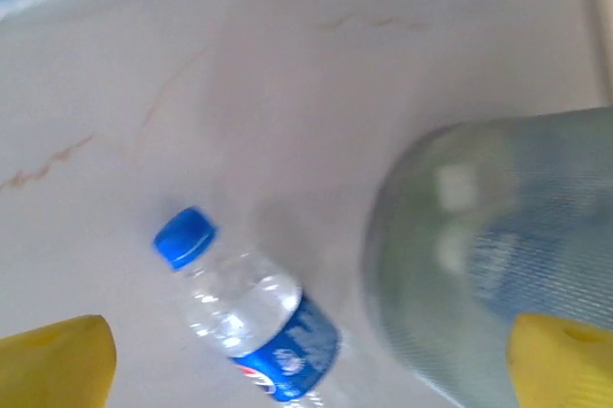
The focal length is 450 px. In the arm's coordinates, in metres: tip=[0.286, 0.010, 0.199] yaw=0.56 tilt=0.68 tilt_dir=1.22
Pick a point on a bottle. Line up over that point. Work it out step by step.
Bottle: at (254, 325)
Where the gripper would land: (131, 220)
Offset right in the picture ≈ 0.048 m
Offset up in the picture ≈ -0.051 m
Picture right, in the arm's axes = (cos(yaw), sin(yaw)) = (cos(0.56), sin(0.56)) = (0.847, 0.531)
Picture up, in the arm's axes = (-sin(yaw), cos(yaw)) = (-0.531, 0.847)
Move = offset right × picture right + offset up × picture up = 0.048 × (0.847, 0.531) + (-0.051) × (-0.531, 0.847) = (0.068, -0.018) m
New position = tip + move = (0.286, 0.010) + (0.068, -0.018) = (0.354, -0.008) m
Length of the move = √(0.068² + (-0.018)²) = 0.070 m
Already lined up (within 0.02 m)? 0.070 ≥ 0.02, so no
